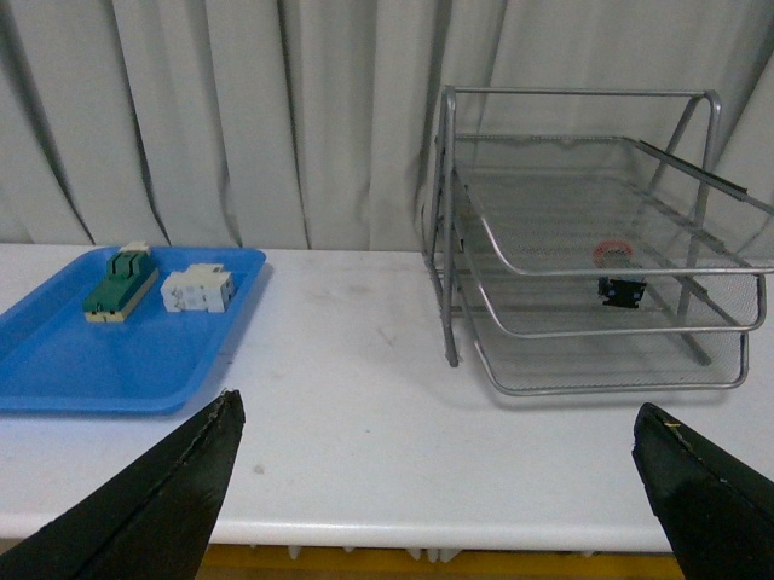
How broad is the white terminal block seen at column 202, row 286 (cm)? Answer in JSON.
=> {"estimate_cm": 8.3}
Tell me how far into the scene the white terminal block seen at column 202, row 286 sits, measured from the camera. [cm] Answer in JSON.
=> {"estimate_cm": 56.6}
